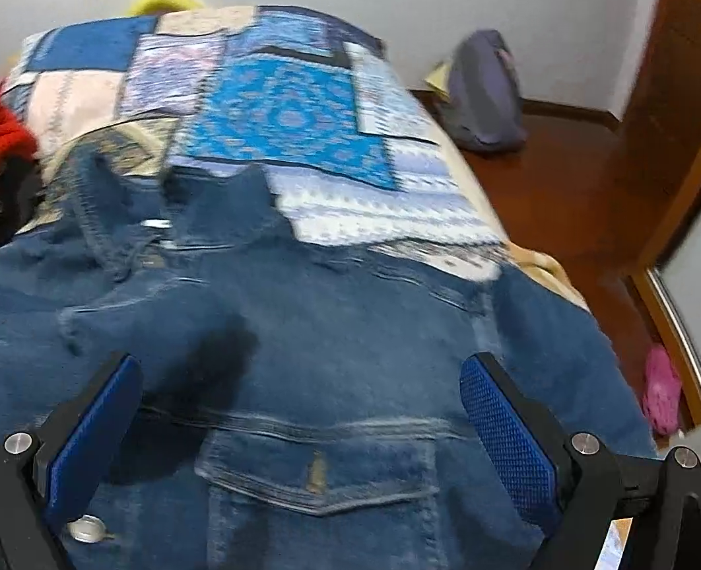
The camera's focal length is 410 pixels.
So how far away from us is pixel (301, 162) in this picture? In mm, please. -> 430 millimetres
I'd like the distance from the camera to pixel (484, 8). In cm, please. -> 124.8 centimetres
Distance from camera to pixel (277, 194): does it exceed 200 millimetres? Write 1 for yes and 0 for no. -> 1
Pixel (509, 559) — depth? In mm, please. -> 173 millimetres
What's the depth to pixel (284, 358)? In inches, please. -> 10.6 inches
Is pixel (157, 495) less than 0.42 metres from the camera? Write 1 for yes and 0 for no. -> 1
